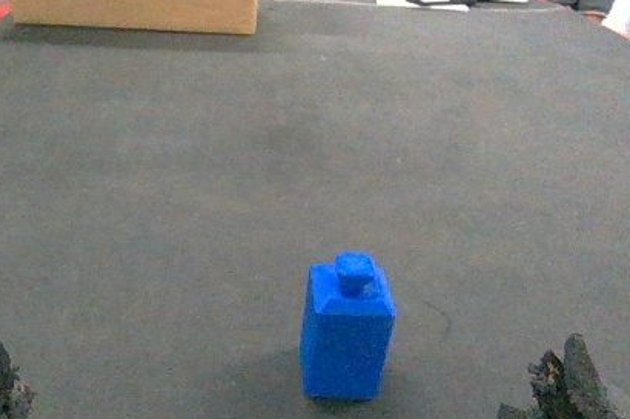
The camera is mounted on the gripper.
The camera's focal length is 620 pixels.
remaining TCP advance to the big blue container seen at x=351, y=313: 8.0 inches
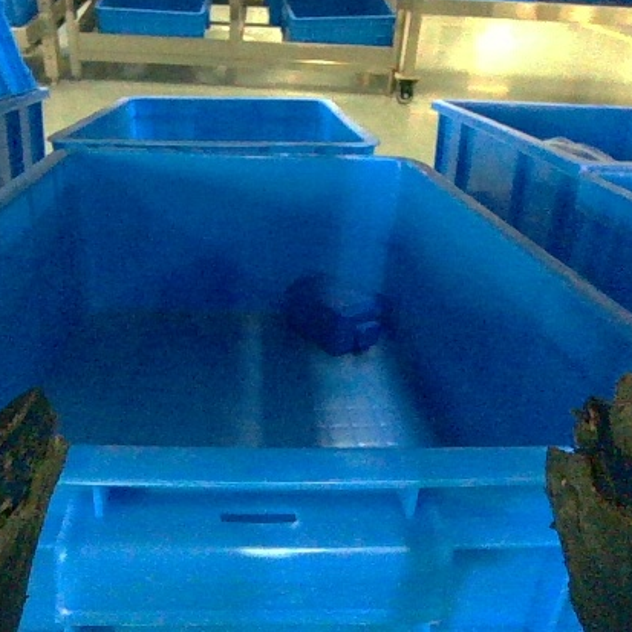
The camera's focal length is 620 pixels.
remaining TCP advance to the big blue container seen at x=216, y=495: 1.3 inches
